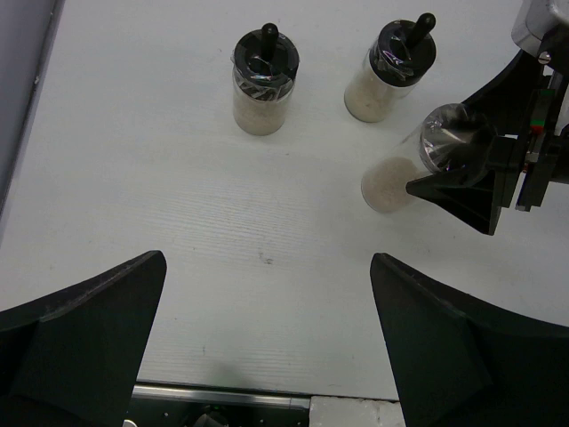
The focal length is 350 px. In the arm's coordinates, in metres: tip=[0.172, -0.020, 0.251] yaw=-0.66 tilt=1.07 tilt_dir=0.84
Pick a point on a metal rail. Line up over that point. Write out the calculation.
Metal rail: pixel (221, 394)
Going straight down, the gripper lands at: (248, 273)
Gap right in the image: about -0.025 m
Gap up in the image: about -0.127 m
Image right, in the arm's axes = (cos(yaw), sin(yaw)) = (cos(-0.66), sin(-0.66)) = (0.790, -0.613)
Image up, in the arm's axes = (-sin(yaw), cos(yaw)) = (0.613, 0.790)
Move = gap right * image right + gap up * image up = -0.025 * (0.790, -0.613) + (-0.127) * (0.613, 0.790) = (-0.098, -0.085) m
Goal = tip + move = (0.172, -0.020) + (-0.098, -0.085) = (0.074, -0.105) m
Length of the move = sqrt((-0.098)^2 + (-0.085)^2) = 0.130 m
Already lined up (within 0.02 m)? 0.130 >= 0.02, so no
